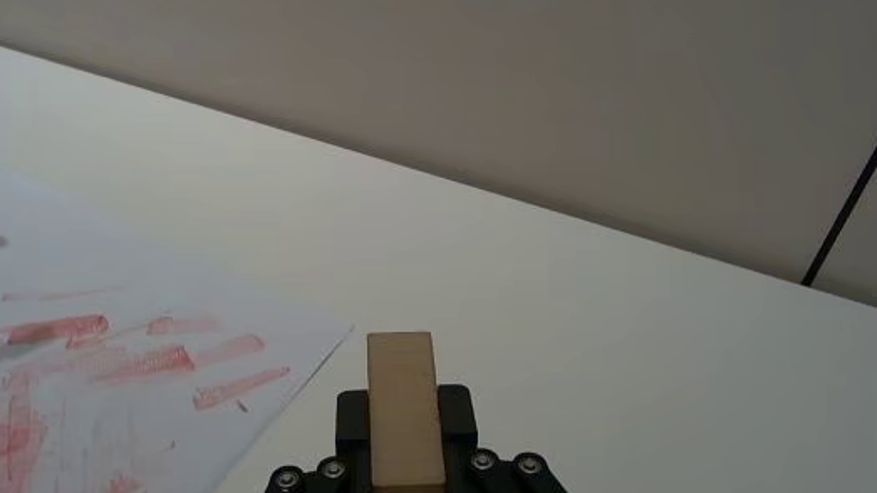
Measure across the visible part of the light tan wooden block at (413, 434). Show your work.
True size ≈ 1.7 cm
Edges: (370, 436), (442, 433)
Size in the image = √((442 − 370)² + (436 − 433)²) = 72 px
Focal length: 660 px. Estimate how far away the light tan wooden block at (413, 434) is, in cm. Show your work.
Distance from the camera = focal length × true size ÷ size in the image = 660 × 1.7 ÷ 72 = 15.6 cm
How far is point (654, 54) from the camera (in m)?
0.359
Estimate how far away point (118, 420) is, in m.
0.268
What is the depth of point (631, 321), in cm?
33.9
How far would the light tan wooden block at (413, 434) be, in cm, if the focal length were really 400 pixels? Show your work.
Distance from the camera = focal length × true size ÷ size in the image = 400 × 1.7 ÷ 72 = 9.4 cm
